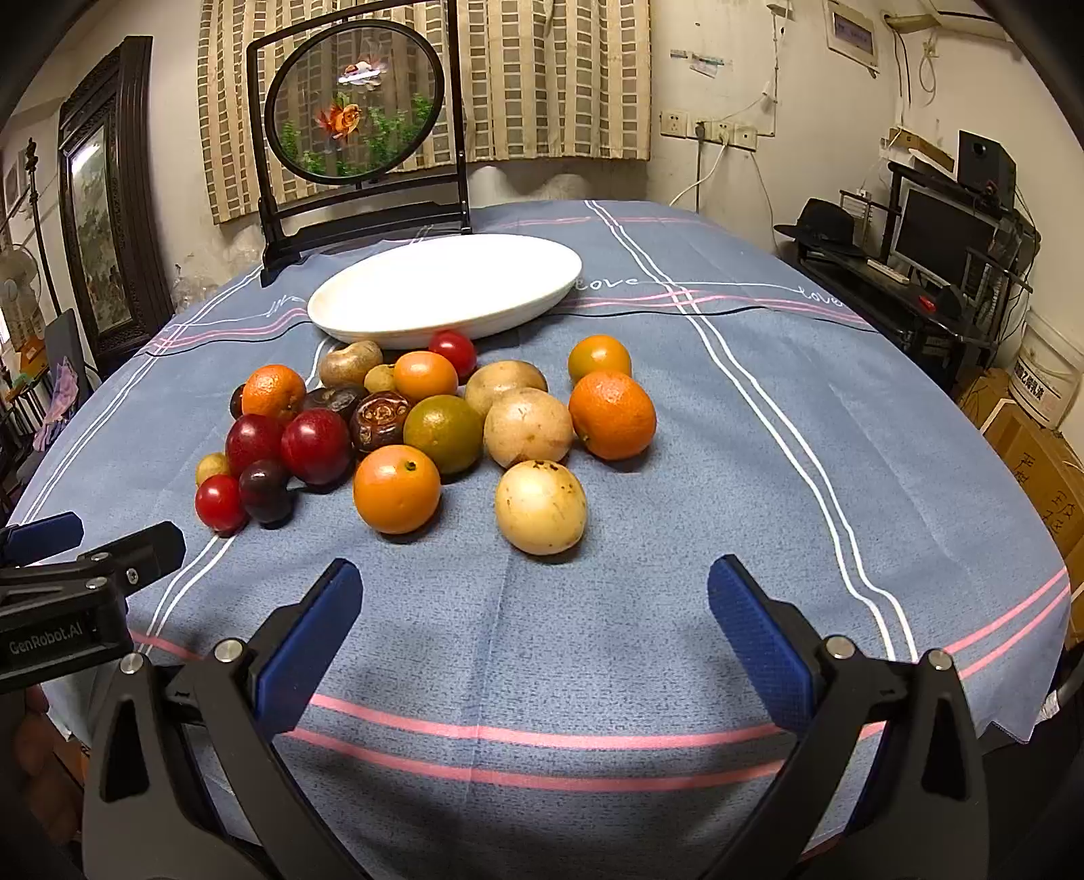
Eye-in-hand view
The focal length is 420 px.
- camera range to the blue cloth at (509, 713): 11 centimetres
- the pale round fruit at (540, 502) real width: 3 centimetres
- range to the pale round fruit at (540, 502): 15 centimetres
- the dark red fruit at (318, 438) or the white plate farther away: the white plate
